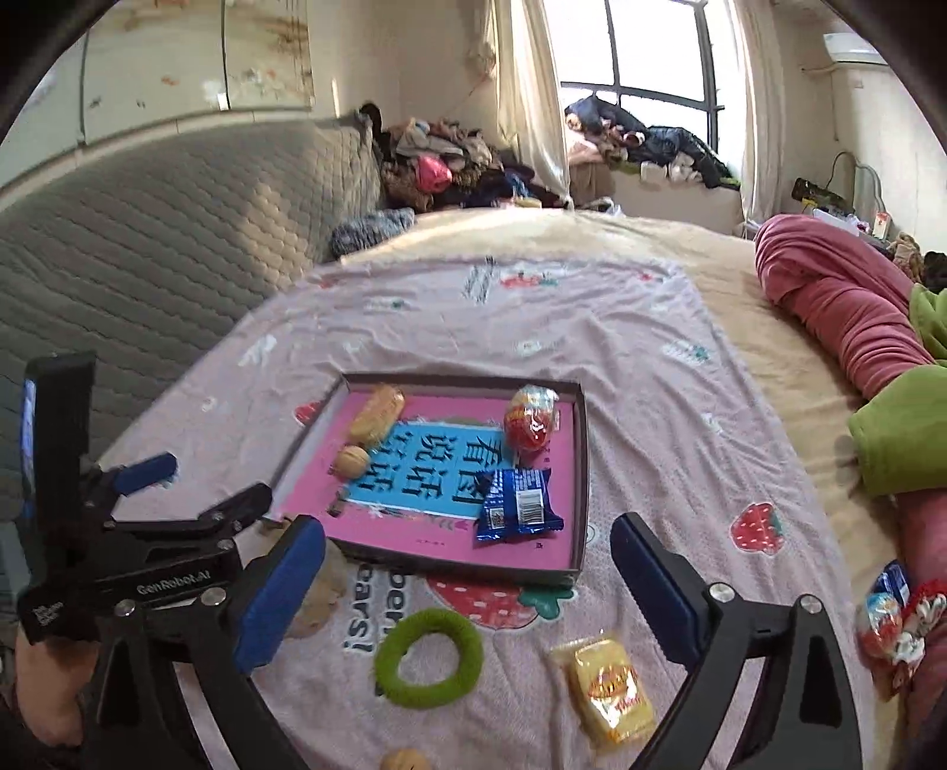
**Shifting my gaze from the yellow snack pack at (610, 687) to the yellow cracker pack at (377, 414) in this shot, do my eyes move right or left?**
left

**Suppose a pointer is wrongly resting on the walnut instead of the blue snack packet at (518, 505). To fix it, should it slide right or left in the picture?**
right

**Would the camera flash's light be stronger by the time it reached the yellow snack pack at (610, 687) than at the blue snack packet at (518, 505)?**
yes

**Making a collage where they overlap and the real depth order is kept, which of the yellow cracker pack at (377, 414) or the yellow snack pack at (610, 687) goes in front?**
the yellow snack pack

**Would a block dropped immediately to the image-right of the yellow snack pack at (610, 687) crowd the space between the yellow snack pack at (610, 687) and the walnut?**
no

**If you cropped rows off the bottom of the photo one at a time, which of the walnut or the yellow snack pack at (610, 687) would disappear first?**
the yellow snack pack

